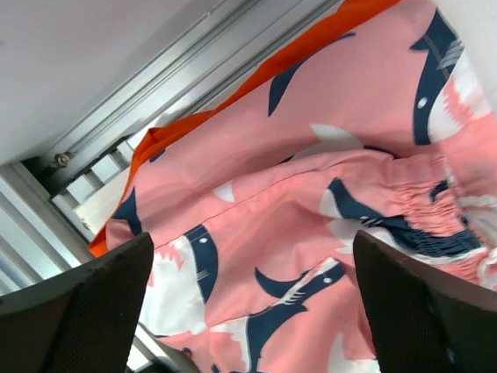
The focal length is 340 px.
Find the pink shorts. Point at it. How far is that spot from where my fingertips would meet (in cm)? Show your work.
Where the fingertips would meet: at (244, 239), depth ≈ 14.9 cm
Pink shorts: at (305, 247), depth ≈ 19.3 cm
Forward = object depth - fingertip depth = 19.3 - 14.9 = 4.4 cm
Right of the fingertips ≈ 3.3 cm
Down from the fingertips ≈ 1.0 cm
Straight-line distance = √(forward² + right² + down²) = √(4.4² + 3.3² + 1.0²) = 5.6 cm
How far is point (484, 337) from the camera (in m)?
0.06
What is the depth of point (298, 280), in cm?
20.2
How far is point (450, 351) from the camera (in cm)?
7.4
